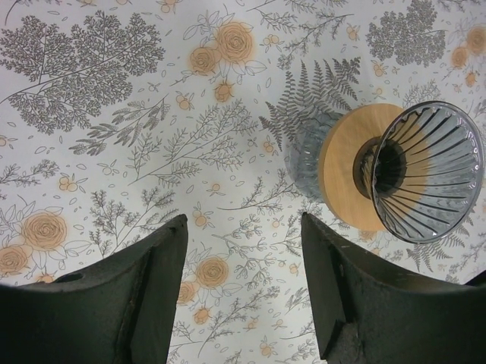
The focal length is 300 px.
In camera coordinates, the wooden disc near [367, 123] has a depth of 267 mm.
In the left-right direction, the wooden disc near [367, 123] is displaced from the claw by 110 mm to the right.
